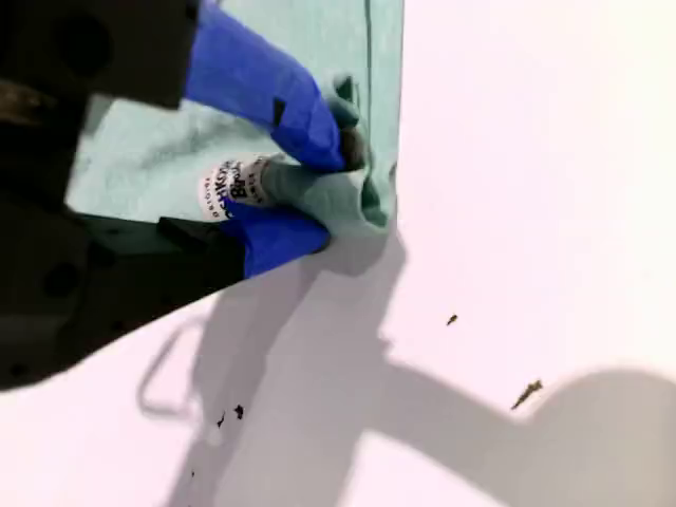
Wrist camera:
Camera-to-surface at (307,470) range in cm? Format: JSON
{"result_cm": 11.2}
please estimate depth for the surface at (480,487)
Use cm. Format: JSON
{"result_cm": 9.0}
Using depth, how far is the surface at (616,433) from the surface at (307,470) in cm? Format: JSON
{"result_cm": 7.0}
What depth does the camera see the surface at (598,225) at in cm? Format: JSON
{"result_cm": 8.4}
Tell me how far into the scene the surface at (509,410) sits, measured from the camera. Use cm. Format: JSON
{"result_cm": 8.9}
How far into the scene is the surface at (616,433), counting from the camera in cm? Format: JSON
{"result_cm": 7.9}
distance from camera to the surface at (350,316) in cm? Format: JSON
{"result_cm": 11.0}
How far from the camera would you say the surface at (653,287) is in cm? Format: JSON
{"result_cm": 7.9}
